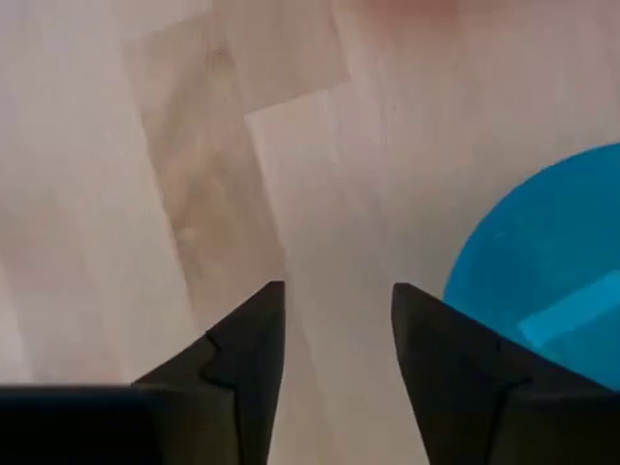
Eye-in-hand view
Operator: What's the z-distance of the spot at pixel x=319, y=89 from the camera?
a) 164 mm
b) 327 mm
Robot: a
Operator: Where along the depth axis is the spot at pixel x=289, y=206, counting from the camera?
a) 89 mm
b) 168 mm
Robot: b
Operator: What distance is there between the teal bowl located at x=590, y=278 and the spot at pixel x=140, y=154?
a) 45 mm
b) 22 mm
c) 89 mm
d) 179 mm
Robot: d
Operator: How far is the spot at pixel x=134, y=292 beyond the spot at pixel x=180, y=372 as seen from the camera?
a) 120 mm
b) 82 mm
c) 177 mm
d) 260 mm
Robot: a
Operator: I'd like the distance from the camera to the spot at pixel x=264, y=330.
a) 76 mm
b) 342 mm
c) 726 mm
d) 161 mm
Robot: a
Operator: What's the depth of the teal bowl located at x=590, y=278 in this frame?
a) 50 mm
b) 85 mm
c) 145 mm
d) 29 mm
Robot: c
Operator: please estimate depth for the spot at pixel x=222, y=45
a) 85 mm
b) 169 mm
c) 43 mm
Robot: b
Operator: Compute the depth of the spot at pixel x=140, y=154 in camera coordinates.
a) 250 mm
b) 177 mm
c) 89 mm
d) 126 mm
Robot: b
